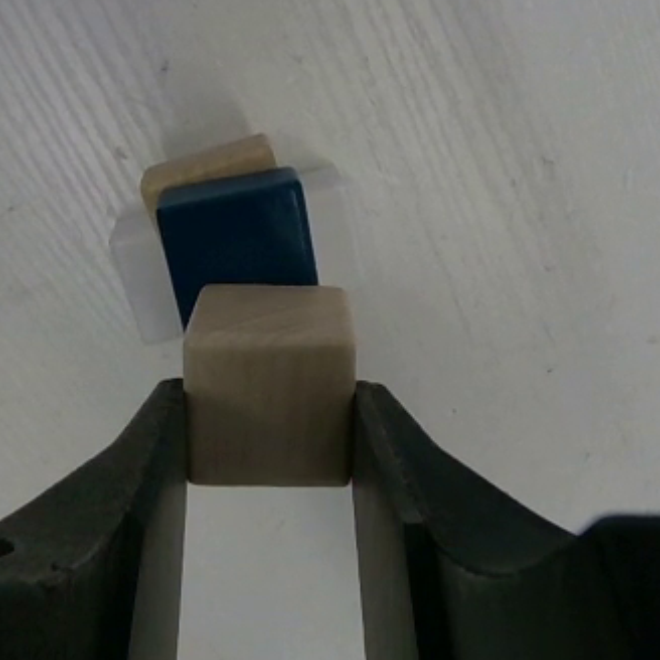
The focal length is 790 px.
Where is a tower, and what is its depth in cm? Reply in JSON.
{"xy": [210, 166], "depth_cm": 17.6}
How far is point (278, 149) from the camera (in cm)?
19.4
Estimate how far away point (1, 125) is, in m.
0.19
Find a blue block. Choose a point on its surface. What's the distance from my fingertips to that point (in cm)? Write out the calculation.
Where the fingertips would meet: at (278, 381), depth ≈ 14.9 cm
Blue block: at (236, 238), depth ≈ 15.7 cm
Ahead = object depth − fingertip depth = 15.7 − 14.9 = 0.8 cm
Right of the fingertips ≈ -0.8 cm
Down from the fingertips ≈ -2.7 cm
Straight-line distance = √(ahead² + right² + down²) = √(0.8² + (-0.8)² + (-2.7)²) = 2.9 cm
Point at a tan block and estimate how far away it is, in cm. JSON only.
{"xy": [266, 359], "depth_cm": 13.3}
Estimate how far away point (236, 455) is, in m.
0.14
